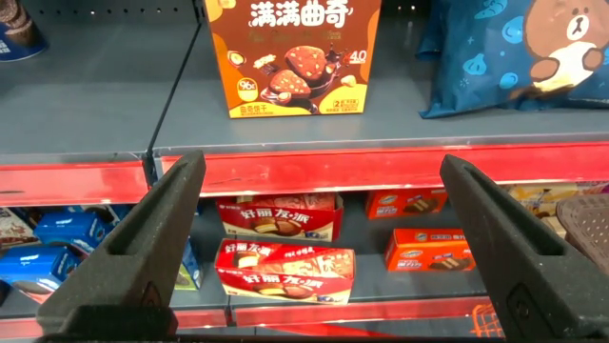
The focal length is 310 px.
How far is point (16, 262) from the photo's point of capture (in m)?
0.523

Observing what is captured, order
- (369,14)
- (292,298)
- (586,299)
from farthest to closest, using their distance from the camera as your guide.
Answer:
(292,298)
(369,14)
(586,299)

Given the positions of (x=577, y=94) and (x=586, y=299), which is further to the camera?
(x=577, y=94)

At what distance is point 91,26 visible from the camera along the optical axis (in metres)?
0.456

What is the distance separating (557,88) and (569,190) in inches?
17.62

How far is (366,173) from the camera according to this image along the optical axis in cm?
30.4

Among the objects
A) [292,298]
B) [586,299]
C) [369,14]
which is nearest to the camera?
[586,299]

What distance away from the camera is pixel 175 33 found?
1.424 feet

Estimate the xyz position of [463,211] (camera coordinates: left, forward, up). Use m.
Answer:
(-0.055, 0.106, -0.014)

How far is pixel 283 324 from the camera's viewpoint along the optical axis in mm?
627

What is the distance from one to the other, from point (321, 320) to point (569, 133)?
0.525 meters

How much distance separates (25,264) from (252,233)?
394mm

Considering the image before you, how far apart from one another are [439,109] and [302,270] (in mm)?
357

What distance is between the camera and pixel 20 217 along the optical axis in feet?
2.006

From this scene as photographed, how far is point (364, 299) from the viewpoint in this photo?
61.0 cm

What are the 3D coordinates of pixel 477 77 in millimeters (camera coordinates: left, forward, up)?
(-159, 282, 85)

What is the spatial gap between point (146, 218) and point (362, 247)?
2.082ft

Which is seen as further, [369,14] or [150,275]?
[369,14]

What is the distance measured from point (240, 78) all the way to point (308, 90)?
6.4 centimetres

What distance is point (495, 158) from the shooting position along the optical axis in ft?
0.980

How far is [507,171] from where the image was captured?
305mm

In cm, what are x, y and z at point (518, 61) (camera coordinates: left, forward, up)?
(-18.9, 27.1, 9.5)
